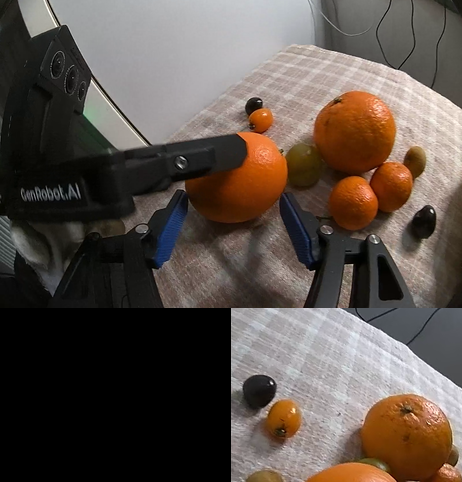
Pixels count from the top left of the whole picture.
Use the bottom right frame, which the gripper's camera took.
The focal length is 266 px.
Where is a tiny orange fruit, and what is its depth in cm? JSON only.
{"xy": [284, 417], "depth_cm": 17.0}
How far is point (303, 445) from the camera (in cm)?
18.6
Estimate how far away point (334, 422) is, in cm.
21.6
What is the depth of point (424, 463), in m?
0.187
